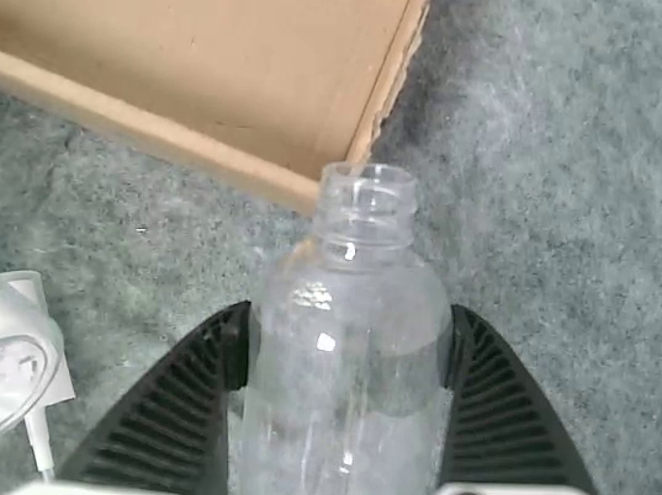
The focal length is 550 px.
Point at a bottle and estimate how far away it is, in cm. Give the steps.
Location: (344, 420)
Opposite edges: (251, 341), (446, 355)
Apparent span = sqrt((446 - 251)**2 + (355 - 341)**2) = 196 px
Physical span ~ 4.4 cm
Depth = focal length * physical span / apparent span = 550 * 4.4 / 196 = 12.3 cm
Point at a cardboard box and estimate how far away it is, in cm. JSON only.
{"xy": [245, 59], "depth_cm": 18.6}
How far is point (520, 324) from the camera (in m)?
0.18
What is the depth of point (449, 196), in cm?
18.6
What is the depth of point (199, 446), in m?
0.09
